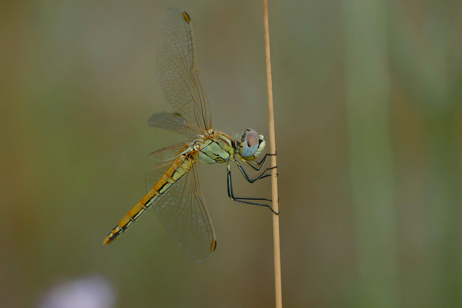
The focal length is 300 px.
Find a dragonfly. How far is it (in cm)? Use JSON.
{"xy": [199, 148], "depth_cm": 6.2}
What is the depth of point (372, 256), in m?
0.062
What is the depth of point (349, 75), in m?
0.063
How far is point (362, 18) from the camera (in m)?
0.062
